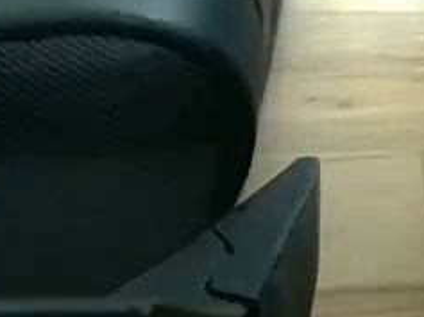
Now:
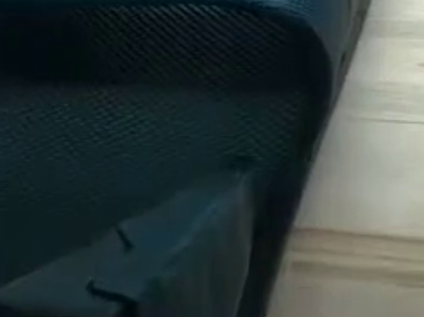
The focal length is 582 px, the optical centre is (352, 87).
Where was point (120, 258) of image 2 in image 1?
on the gripper
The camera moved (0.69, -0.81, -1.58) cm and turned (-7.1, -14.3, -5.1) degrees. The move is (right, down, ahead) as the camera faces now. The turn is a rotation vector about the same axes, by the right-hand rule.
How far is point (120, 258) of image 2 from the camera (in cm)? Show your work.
In image 1: it moves with the camera, so can't triangulate
Depth: about 6.7 cm
